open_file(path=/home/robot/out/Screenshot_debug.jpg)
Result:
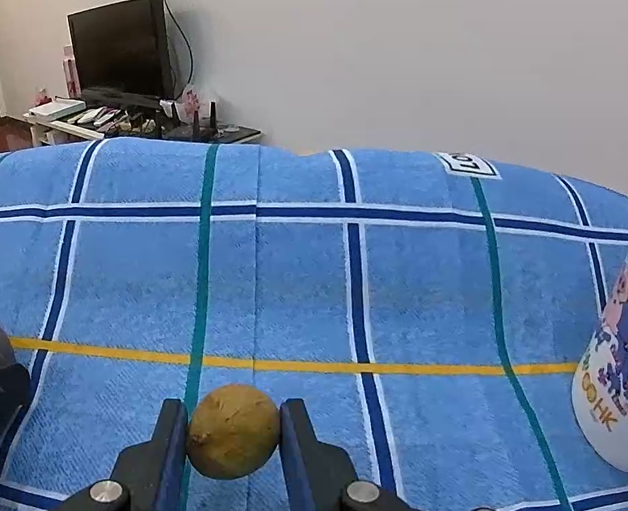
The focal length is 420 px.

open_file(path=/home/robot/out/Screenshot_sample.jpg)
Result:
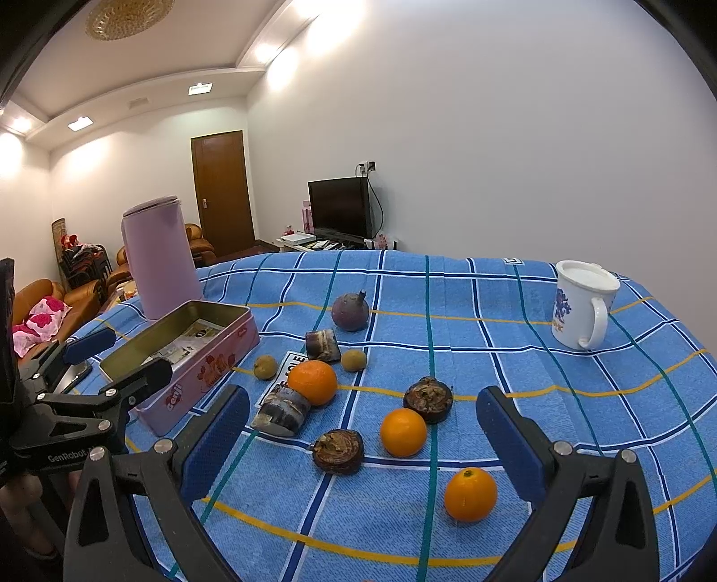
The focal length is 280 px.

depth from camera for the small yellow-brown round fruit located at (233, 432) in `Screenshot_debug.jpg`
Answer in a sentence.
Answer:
It's roughly 10.1 centimetres from the lens.
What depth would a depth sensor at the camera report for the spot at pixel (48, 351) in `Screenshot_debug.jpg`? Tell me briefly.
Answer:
Roughly 16.5 centimetres.
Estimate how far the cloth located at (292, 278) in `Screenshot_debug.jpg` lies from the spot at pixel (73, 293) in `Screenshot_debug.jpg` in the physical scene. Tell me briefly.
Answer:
Estimated: 11.3 centimetres.
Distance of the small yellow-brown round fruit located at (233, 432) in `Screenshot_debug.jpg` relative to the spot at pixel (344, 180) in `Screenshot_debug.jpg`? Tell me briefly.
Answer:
Just about 15.0 centimetres.
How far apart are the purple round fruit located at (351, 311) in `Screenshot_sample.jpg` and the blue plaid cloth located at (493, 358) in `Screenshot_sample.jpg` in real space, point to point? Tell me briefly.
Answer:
About 18.5 centimetres apart.
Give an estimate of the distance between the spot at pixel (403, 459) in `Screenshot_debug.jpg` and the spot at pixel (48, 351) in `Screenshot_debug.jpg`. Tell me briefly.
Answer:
roughly 16.6 centimetres
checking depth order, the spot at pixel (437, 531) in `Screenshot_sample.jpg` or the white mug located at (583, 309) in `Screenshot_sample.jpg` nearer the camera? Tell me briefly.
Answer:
Looks like the spot at pixel (437, 531) in `Screenshot_sample.jpg`.
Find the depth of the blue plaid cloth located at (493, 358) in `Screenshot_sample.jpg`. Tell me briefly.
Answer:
Roughly 28.6 centimetres.
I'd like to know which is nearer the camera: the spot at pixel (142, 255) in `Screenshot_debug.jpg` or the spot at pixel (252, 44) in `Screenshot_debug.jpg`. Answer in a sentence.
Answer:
The spot at pixel (142, 255) in `Screenshot_debug.jpg` sits closer.
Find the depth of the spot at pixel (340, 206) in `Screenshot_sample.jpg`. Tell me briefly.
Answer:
198.8 centimetres or so.
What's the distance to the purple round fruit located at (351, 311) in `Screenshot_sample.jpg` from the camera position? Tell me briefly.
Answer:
Roughly 35.2 centimetres.
